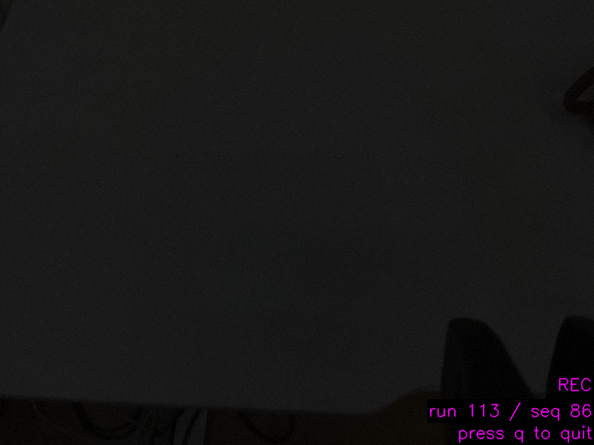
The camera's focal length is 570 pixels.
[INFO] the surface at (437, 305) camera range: 485 millimeters.
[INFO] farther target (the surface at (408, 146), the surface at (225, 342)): The surface at (408, 146).
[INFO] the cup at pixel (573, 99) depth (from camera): 553 millimeters.
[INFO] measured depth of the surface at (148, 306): 492 millimeters.
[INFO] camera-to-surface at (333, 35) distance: 621 millimeters.
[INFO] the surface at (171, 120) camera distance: 578 millimeters.
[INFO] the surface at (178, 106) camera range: 586 millimeters.
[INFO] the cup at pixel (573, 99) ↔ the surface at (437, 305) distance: 249 millimeters.
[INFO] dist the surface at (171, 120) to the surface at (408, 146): 240 millimeters.
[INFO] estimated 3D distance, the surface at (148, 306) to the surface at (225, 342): 76 millimeters.
